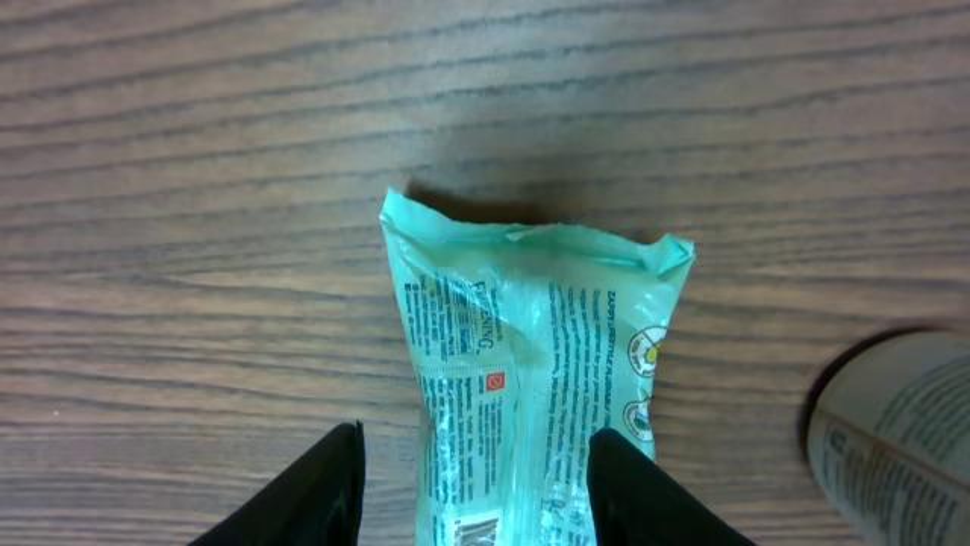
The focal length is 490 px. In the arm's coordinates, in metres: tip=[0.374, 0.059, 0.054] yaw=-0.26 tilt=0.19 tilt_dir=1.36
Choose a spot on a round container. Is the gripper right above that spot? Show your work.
Round container: pixel (894, 425)
Where the gripper would land: (483, 337)
Error right in the picture ≈ 0.105 m
Error up in the picture ≈ -0.010 m
Picture right, in the arm's axes = (cos(yaw), sin(yaw)) = (cos(-0.26), sin(-0.26)) = (0.966, -0.257)
Picture up, in the arm's axes = (-sin(yaw), cos(yaw)) = (0.257, 0.966)
Move = error right × picture right + error up × picture up = 0.105 × (0.966, -0.257) + (-0.010) × (0.257, 0.966) = (0.099, -0.037) m
Goal = tip + move = (0.374, 0.059) + (0.099, -0.037) = (0.473, 0.022) m
Length of the move = √(0.099² + (-0.037)²) = 0.106 m
Lined up (within 0.02 m)? 0.106 ≥ 0.02, so no
